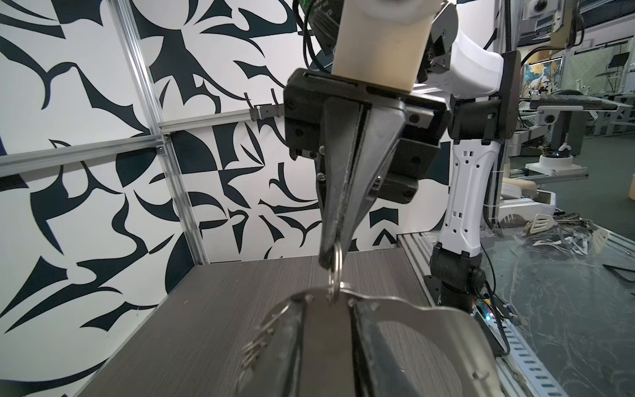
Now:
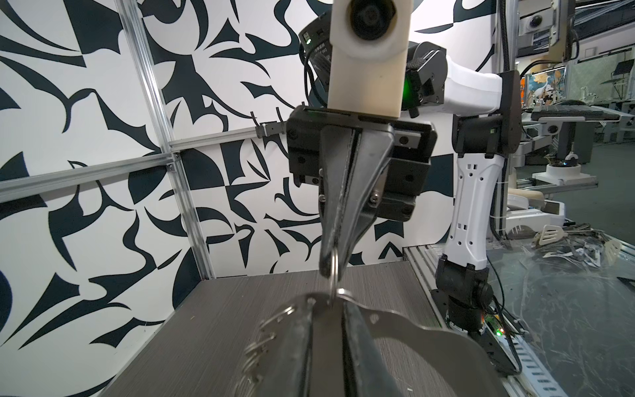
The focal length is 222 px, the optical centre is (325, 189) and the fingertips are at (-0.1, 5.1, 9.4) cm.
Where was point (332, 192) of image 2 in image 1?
[335, 177]
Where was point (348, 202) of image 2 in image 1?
[352, 190]
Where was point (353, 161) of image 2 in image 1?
[360, 142]
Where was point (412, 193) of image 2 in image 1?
[416, 175]
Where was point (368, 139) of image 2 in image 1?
[377, 117]
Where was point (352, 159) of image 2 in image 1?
[359, 140]
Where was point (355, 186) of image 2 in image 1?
[361, 171]
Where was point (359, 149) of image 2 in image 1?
[366, 129]
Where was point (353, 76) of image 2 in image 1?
[366, 39]
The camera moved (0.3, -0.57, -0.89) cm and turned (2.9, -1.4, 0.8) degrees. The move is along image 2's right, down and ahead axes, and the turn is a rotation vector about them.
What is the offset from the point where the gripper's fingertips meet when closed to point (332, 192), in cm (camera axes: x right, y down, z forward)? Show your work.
In image 1: (335, 177)
Lens distortion: small, but non-square pixels can throw off triangulation
Depth by eye ~ 11.4 cm
Right of the camera = (x - centre x) * depth / focal length = (332 - 325) * 11.4 / 222 = 0.4 cm
Down from the camera = (y - centre y) * depth / focal length = (192 - 189) * 11.4 / 222 = 0.2 cm
Offset = (right, down, depth) - fingertips = (0.4, 0.2, 11.4) - (-0.1, 5.1, 9.4) = (0.5, -4.9, 2.0) cm
Between the fingers? no
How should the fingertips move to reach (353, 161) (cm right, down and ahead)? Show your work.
In image 1: (360, 142)
Lens distortion: small, but non-square pixels can throw off triangulation
Depth by eye ~ 12.3 cm
Right of the camera = (x - centre x) * depth / focal length = (353 - 325) * 12.3 / 222 = 1.6 cm
Down from the camera = (y - centre y) * depth / focal length = (161 - 189) * 12.3 / 222 = -1.6 cm
Offset = (right, down, depth) - fingertips = (1.6, -1.6, 12.3) - (-0.1, 5.1, 9.4) = (1.7, -6.7, 2.9) cm
Between the fingers? no
